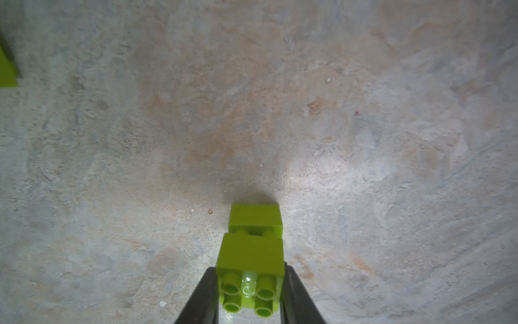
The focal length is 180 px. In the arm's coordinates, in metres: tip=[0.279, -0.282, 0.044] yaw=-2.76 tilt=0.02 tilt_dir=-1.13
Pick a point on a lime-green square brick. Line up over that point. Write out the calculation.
Lime-green square brick: at (251, 258)
Going straight down, the gripper lands at: (252, 273)
Offset right in the image ~ 0.000 m
Offset up in the image ~ 0.015 m
Image right, in the arm's axes = (cos(yaw), sin(yaw)) = (cos(-2.76), sin(-2.76)) = (-0.928, -0.372)
Image up, in the arm's axes = (-sin(yaw), cos(yaw)) = (0.372, -0.928)
Move = offset right * image right + offset up * image up = 0.000 * (-0.928, -0.372) + 0.015 * (0.372, -0.928) = (0.006, -0.014) m
Goal = tip + move = (0.279, -0.282) + (0.006, -0.014) = (0.285, -0.296) m
Length of the move = sqrt(0.006**2 + (-0.014)**2) = 0.015 m
Already lined up (within 0.02 m)? 0.015 < 0.02, so yes
